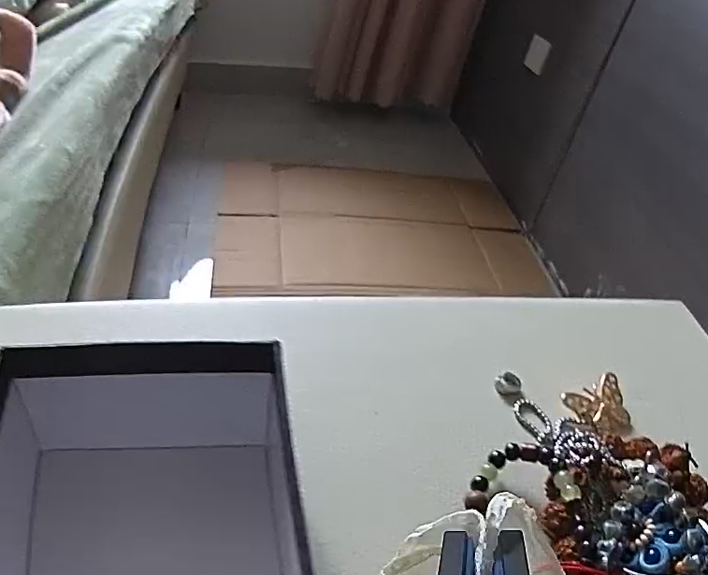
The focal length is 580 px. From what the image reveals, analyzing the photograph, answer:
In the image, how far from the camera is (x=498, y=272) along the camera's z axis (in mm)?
1157

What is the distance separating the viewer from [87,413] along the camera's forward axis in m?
0.200

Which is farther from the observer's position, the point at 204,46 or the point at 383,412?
the point at 204,46

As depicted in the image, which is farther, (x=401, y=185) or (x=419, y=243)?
(x=401, y=185)

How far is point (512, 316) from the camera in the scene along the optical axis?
1.061 feet

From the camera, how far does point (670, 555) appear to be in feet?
0.601

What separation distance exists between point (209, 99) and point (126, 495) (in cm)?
159.1

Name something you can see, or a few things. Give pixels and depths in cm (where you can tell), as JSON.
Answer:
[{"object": "white translucent pouch", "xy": [418, 563]}, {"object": "open black box", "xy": [137, 525], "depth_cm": 19.2}, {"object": "white table", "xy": [381, 385], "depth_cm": 26.8}]

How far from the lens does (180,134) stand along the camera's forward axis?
1.428 m

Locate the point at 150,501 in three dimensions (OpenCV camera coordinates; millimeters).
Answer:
(-81, 77, 201)

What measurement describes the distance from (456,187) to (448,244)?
27.6 cm

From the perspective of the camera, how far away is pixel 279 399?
179 millimetres

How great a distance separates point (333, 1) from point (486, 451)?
1.588 metres

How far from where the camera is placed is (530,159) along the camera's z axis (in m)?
1.287

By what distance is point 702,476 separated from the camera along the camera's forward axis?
0.807 feet

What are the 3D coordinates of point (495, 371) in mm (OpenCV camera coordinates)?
(72, 43, 286)

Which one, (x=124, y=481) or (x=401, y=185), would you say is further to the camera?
(x=401, y=185)

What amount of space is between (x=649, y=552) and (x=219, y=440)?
0.180 metres
